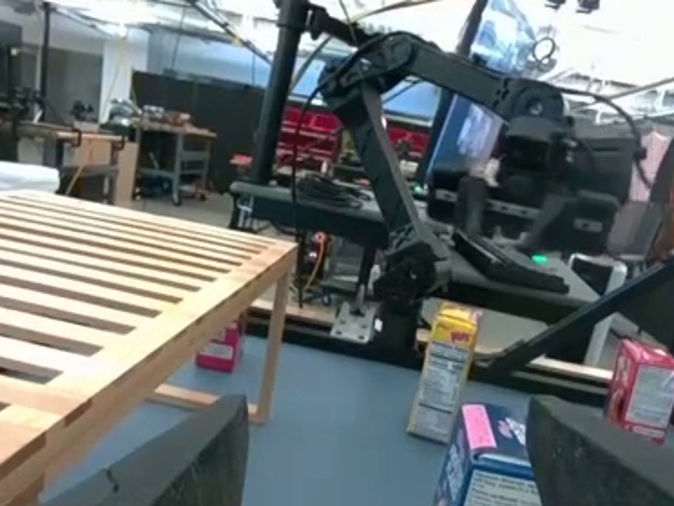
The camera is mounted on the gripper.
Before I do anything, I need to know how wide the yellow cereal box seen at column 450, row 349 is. 4.1 cm
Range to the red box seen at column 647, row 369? 53.1 cm
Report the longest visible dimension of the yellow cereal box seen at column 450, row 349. 13.2 cm
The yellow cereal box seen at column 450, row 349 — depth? 55.2 cm
